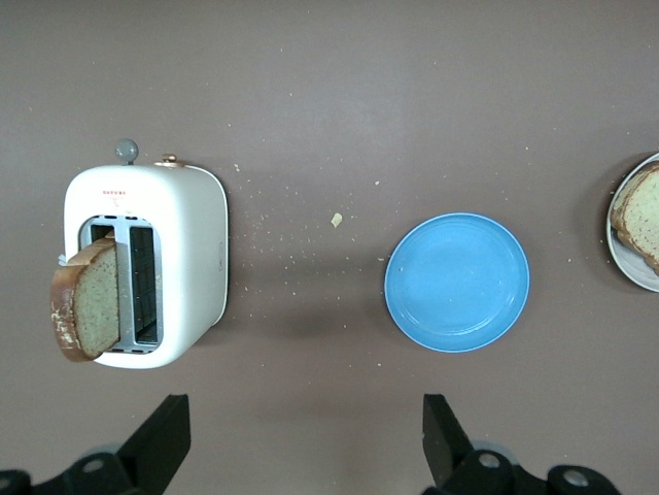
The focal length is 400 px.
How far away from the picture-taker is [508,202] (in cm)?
55.0

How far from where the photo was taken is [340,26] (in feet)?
1.694

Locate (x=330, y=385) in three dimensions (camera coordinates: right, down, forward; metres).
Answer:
(-0.005, 0.204, 0.610)

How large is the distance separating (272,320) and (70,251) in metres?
0.276

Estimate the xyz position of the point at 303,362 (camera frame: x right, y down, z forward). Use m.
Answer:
(-0.045, 0.167, 0.605)

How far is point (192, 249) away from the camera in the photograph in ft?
1.438

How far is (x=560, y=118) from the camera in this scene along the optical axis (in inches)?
20.76

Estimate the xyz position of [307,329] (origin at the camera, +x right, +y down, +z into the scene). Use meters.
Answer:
(-0.038, 0.115, 0.595)

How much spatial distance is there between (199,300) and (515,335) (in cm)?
44.7

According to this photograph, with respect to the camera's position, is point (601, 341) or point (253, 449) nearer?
point (601, 341)

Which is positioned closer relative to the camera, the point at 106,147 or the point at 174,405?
the point at 174,405

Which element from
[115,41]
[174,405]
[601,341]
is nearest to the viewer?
[174,405]

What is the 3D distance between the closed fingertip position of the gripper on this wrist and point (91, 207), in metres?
0.357

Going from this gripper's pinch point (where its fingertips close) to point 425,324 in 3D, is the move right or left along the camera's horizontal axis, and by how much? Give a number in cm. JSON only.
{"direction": "right", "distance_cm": 14.5}

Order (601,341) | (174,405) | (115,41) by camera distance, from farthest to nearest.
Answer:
1. (601,341)
2. (115,41)
3. (174,405)

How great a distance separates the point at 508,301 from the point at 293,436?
387mm

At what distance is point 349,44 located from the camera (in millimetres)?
520

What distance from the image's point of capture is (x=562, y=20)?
50.5 cm

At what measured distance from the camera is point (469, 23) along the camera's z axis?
1.673ft

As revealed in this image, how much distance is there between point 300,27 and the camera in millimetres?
518

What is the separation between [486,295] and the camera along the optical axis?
569mm

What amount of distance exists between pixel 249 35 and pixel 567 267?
542 millimetres

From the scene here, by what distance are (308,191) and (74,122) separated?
13.37 inches

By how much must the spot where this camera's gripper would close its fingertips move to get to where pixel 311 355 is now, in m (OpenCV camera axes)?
(-0.022, 0.093, 0.438)

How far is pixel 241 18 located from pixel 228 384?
522 millimetres

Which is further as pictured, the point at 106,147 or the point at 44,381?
the point at 44,381

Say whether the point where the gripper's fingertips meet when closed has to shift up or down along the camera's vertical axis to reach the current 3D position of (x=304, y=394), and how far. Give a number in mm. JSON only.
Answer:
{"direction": "down", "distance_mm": 157}
